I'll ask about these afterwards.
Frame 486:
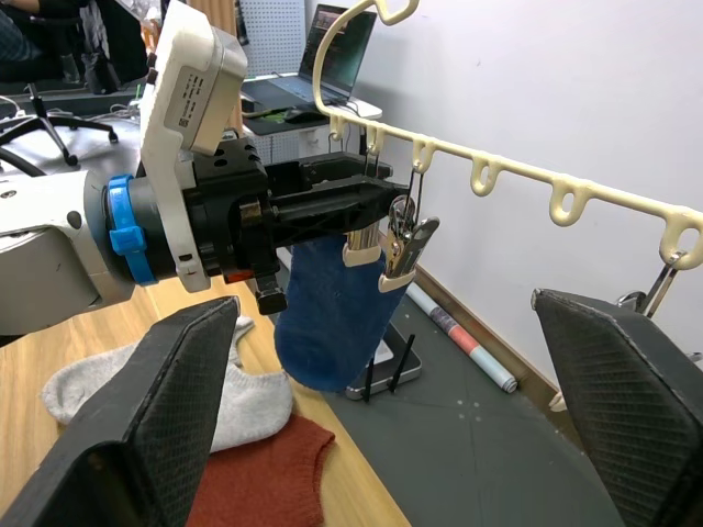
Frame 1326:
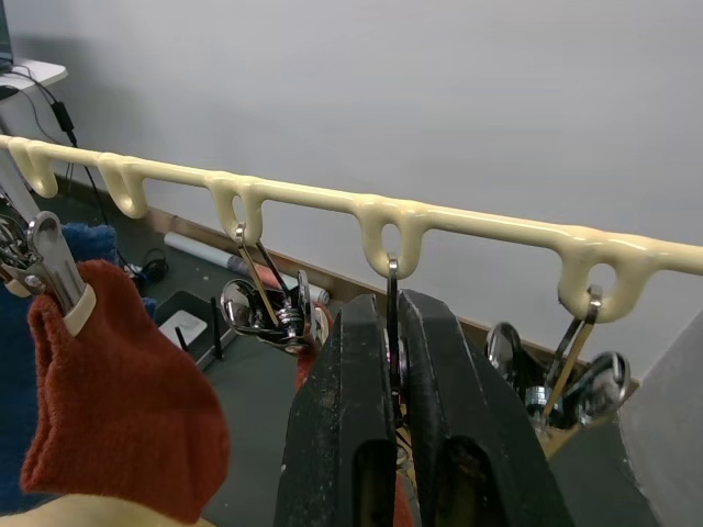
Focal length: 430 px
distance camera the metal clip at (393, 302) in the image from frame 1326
105 millimeters

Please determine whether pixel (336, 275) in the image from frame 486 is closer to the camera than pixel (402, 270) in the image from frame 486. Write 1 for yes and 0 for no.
0

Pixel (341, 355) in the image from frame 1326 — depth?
74 millimeters

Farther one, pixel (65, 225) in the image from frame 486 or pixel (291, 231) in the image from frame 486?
pixel (291, 231) in the image from frame 486

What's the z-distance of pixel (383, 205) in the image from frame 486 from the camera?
216 millimeters

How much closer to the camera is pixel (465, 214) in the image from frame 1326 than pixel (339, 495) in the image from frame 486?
211 millimeters

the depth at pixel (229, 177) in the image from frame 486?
188 millimeters

